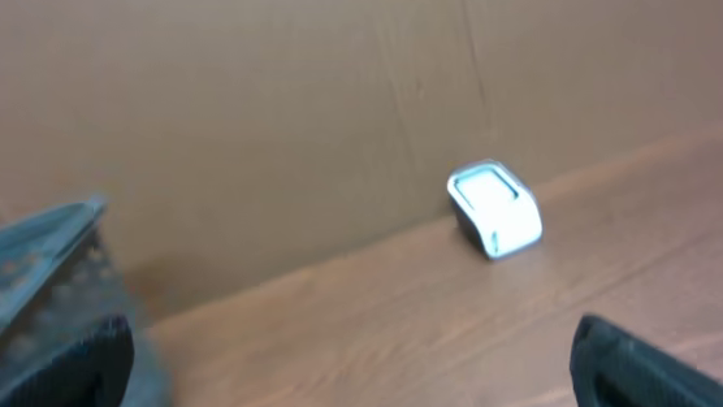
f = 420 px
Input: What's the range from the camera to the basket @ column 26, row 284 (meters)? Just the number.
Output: 0.312
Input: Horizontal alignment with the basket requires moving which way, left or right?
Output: left
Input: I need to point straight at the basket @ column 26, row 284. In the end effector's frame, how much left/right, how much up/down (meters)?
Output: 0.237 left and 0.129 down
